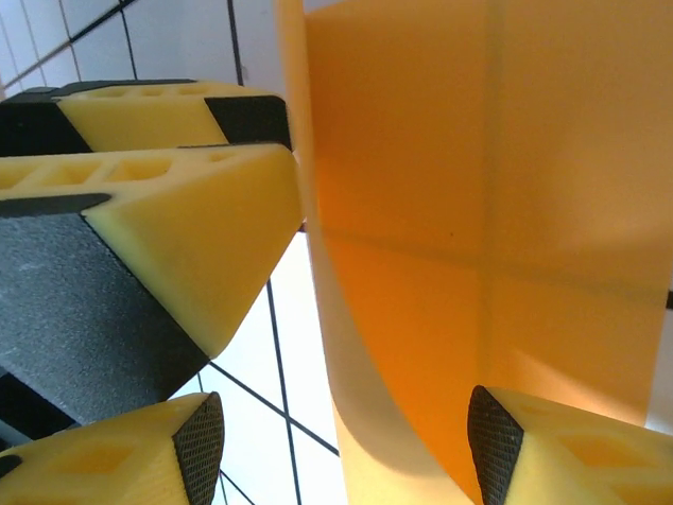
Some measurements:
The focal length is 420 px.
Which is farther out, the point at (333, 423) or the point at (559, 314)?
=> The point at (333, 423)
What's the z-distance of the point at (498, 81) from the camera?
=> 3.6 in
Can you tell how far the point at (517, 375) is from the camera?
=> 4.2 in
What depth would a depth sensor at the camera report for the point at (639, 336)?
=> 3.3 in
